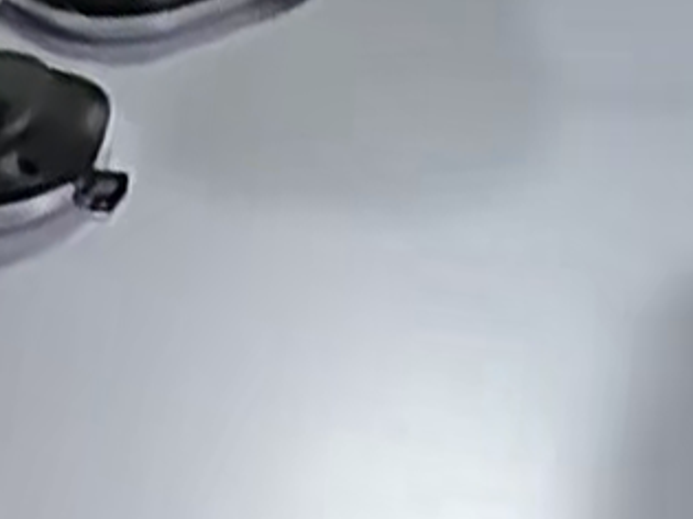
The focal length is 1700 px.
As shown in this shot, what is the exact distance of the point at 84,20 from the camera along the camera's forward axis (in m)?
0.750

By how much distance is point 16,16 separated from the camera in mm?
777

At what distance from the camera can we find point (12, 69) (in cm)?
67.4

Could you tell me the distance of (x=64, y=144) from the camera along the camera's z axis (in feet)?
2.151

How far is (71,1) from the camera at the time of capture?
2.569 ft

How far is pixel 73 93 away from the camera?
0.652 meters

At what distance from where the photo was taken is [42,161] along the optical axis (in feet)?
2.179

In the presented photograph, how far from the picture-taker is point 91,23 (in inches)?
29.53

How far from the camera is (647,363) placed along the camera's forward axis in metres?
0.825

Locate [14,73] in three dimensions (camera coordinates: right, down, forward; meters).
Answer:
(-0.129, -0.072, 0.674)
